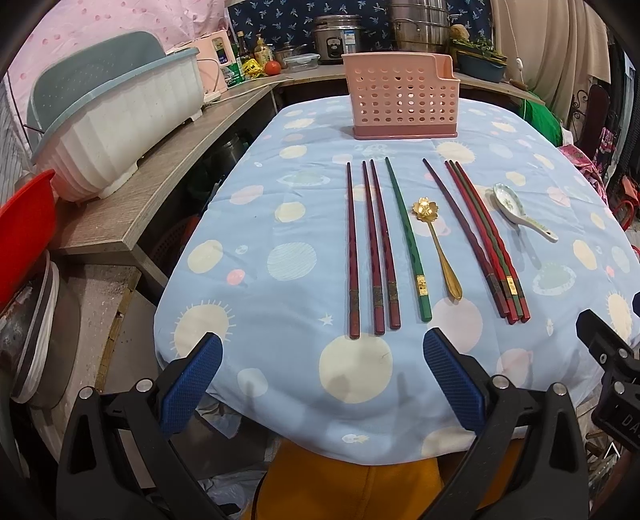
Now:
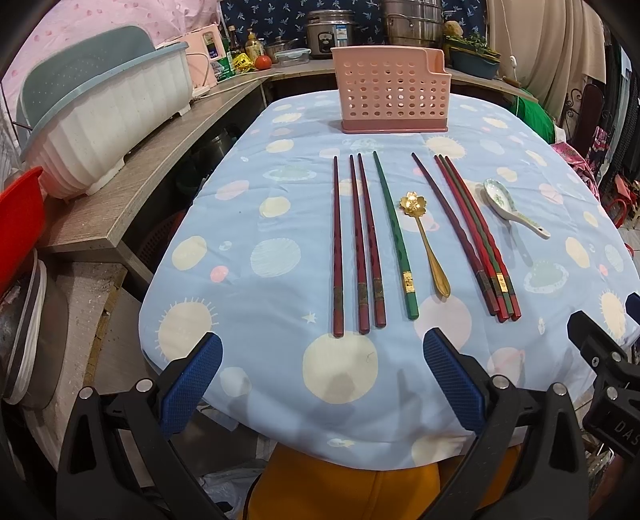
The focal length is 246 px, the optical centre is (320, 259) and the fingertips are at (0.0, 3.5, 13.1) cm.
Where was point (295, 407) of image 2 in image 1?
[310, 406]
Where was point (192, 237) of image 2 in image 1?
[208, 241]
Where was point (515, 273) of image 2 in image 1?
[524, 275]
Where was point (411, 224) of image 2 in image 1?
[424, 229]
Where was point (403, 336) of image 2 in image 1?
[416, 337]
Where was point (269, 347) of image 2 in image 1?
[286, 348]
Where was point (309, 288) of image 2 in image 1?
[324, 291]
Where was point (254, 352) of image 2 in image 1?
[270, 353]
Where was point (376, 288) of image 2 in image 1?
[391, 291]
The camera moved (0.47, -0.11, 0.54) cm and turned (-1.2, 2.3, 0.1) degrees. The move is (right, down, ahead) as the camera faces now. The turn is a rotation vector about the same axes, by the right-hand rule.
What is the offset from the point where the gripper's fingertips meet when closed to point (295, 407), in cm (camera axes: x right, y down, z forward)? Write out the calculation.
Match in image 1: (310, 406)
Lens distortion: too large to triangulate
Depth by eye ≈ 14.3 cm
Right of the camera ≈ -1.7 cm
Down from the camera ≈ 9.9 cm
From the fingertips = (right, down, depth) - fingertips = (-1.7, 9.9, 14.3) - (0.0, 3.5, 13.1) = (-1.7, 6.4, 1.2) cm
Between the fingers? no
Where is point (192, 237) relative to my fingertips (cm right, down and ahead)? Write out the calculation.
Match in image 1: (208, 241)
Lens distortion: too large to triangulate
Depth by eye ≈ 25.6 cm
Right of the camera ≈ -14.8 cm
Down from the camera ≈ -2.5 cm
From the fingertips = (right, down, depth) - fingertips = (-14.8, -2.5, 25.6) - (0.0, 3.5, 13.1) = (-14.8, -6.0, 12.5) cm
Between the fingers? no
